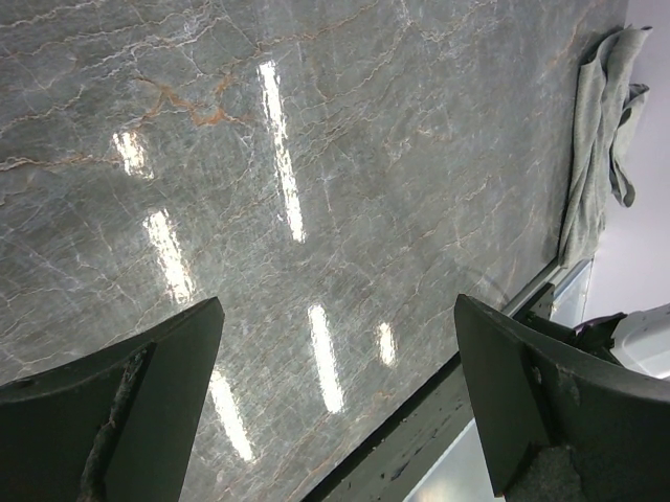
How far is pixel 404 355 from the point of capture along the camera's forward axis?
1.239ft

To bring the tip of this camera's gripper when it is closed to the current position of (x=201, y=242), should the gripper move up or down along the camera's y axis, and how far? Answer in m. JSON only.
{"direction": "up", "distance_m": 0.024}

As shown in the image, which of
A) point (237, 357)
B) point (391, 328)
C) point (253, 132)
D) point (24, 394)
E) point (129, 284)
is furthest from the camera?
point (391, 328)

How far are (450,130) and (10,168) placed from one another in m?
0.289

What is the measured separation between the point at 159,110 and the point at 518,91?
0.346 meters

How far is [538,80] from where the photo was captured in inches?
16.50

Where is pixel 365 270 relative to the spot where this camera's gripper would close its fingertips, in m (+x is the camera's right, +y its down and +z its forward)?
(0.020, -0.006, 0.157)

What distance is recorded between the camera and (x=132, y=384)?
0.282ft

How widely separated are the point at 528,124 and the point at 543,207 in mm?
137

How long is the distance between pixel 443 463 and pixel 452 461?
0.030m

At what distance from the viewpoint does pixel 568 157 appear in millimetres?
540

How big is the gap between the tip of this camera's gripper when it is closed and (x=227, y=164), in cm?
10.2

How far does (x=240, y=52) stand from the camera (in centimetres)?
19.6

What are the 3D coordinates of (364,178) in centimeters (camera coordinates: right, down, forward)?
(1.6, -5.1, 27.9)

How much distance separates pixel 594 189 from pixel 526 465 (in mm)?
582

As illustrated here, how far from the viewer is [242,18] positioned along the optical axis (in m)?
0.192

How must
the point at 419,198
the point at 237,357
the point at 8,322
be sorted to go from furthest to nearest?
the point at 419,198, the point at 237,357, the point at 8,322

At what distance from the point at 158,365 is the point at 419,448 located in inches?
16.45

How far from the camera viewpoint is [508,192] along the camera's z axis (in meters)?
0.438

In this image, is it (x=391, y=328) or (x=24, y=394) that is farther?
(x=391, y=328)

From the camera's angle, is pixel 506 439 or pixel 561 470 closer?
pixel 561 470

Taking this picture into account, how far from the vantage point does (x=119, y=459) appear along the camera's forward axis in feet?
0.265

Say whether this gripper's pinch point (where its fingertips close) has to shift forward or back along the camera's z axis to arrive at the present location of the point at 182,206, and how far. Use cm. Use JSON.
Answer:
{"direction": "forward", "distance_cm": 4.7}

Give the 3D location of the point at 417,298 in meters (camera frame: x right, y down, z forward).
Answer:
(0.068, 0.041, 0.366)

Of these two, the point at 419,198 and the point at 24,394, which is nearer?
the point at 24,394

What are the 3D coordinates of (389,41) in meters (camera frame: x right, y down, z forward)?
(0.031, -0.136, 0.261)

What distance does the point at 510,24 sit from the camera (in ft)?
1.162
